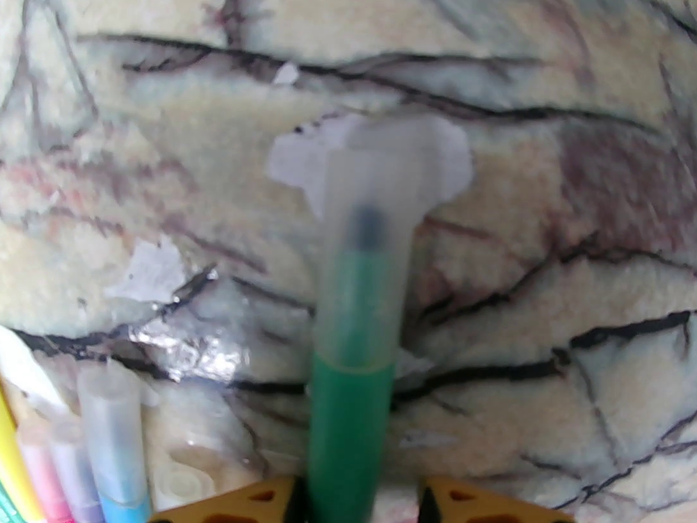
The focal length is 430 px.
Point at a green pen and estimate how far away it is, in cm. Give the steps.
Position in the image: (370, 210)
Endpoints: (314, 358), (393, 364)
Apparent span = sqrt((393 - 314)**2 + (364 - 358)**2) = 79 px
Real span ~ 1.4 cm
Depth = focal length * real span / apparent span = 430 * 1.4 / 79 = 7.6 cm
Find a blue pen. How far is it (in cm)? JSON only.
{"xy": [108, 390], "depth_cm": 7.9}
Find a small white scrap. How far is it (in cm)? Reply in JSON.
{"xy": [153, 274], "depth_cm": 8.1}
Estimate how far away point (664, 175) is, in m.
0.07
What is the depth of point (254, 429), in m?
0.09
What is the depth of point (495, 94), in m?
0.07
